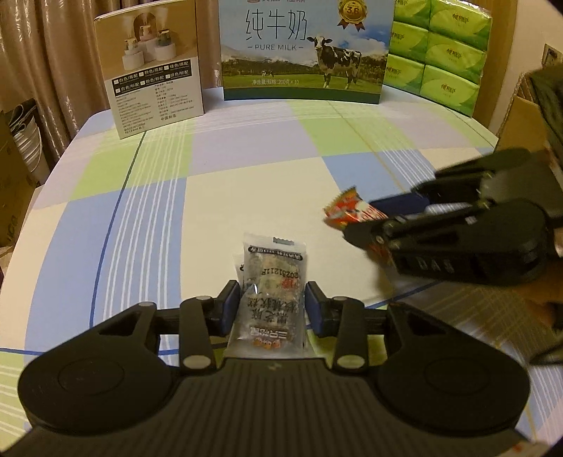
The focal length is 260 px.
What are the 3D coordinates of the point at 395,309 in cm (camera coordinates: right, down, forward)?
(4.5, 3.2, 8.8)

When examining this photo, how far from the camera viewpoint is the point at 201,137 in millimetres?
318

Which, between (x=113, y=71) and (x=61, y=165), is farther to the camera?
(x=61, y=165)

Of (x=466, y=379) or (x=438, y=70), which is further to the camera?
(x=438, y=70)

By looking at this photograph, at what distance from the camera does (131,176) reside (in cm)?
26.3

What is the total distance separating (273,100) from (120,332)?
41.0 cm

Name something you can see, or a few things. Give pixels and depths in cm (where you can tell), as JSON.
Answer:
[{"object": "red sweet wrapper", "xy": [347, 211], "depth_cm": 20.6}, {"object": "tan product box", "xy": [151, 70], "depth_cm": 27.8}, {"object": "clear snack packet", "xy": [273, 284]}, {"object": "checked tablecloth", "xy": [197, 197], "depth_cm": 24.0}, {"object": "milk carton", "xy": [306, 49], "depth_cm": 34.7}]

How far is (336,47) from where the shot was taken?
34.4 centimetres

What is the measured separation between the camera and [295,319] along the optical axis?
141 millimetres

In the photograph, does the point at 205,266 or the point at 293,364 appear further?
the point at 205,266

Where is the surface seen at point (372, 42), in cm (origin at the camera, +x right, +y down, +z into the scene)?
(15.8, -29.5, 33.2)

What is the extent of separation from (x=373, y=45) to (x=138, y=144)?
15.55 inches

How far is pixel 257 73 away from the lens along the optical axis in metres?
0.373

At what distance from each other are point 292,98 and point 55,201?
15.28 inches

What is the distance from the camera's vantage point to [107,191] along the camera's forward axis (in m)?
0.246

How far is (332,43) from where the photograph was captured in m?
0.339

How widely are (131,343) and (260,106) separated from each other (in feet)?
1.282

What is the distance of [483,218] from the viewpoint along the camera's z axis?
98 millimetres
